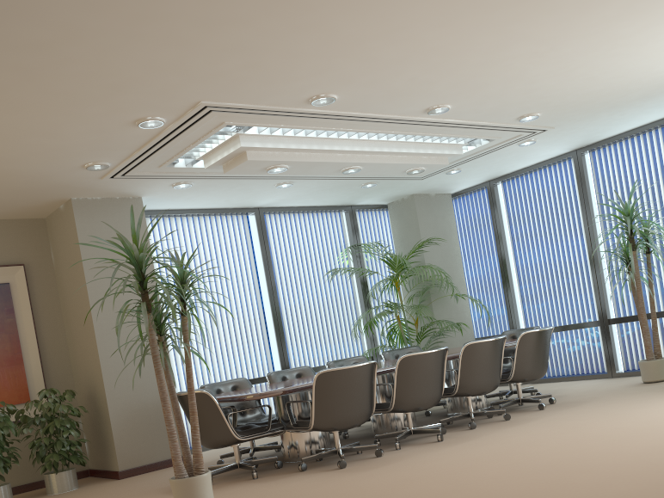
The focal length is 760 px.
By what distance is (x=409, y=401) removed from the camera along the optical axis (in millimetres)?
6763

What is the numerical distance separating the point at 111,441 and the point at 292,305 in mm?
3407

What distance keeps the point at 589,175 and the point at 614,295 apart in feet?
5.31

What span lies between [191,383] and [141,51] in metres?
2.09

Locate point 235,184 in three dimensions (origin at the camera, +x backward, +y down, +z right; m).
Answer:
(-8.93, -0.72, -1.10)

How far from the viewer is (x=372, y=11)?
496 cm

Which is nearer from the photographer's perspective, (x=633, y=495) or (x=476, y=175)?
(x=633, y=495)

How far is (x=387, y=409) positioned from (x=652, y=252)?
4.57 metres

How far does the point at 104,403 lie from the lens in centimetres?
811

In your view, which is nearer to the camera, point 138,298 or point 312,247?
point 138,298

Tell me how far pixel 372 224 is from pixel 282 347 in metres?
2.68

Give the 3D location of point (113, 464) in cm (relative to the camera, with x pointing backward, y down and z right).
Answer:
(-808, 232, -238)

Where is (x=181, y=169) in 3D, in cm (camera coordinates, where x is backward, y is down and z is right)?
(-788, -79, -151)

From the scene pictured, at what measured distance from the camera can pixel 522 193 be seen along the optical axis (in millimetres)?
10952

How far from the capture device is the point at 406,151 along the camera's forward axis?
831 centimetres

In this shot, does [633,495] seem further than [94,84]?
No

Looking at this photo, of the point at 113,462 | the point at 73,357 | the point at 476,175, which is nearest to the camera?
the point at 113,462

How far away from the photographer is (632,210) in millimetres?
8514

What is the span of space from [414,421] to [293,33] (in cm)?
436

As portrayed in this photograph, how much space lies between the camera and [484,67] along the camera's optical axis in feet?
20.8

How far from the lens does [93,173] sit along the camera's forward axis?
7519 mm

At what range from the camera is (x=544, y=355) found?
7.96 m

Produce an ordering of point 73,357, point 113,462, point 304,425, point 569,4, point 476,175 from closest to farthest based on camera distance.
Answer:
1. point 569,4
2. point 304,425
3. point 113,462
4. point 73,357
5. point 476,175
